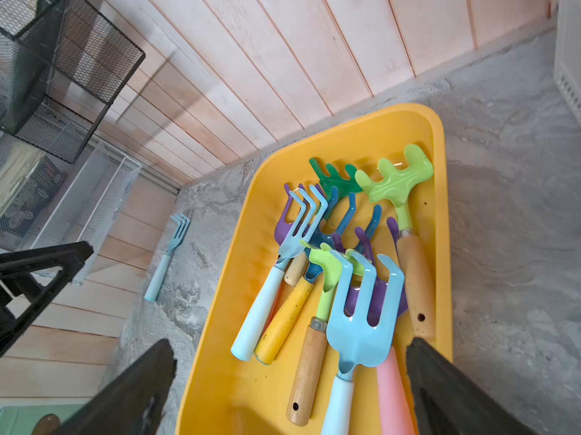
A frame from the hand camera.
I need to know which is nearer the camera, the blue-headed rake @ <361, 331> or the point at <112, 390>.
The point at <112, 390>
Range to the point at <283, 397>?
10.3 inches
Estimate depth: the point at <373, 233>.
10.7 inches
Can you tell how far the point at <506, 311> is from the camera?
7.1 inches
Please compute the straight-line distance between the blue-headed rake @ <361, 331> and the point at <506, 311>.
4.3 inches
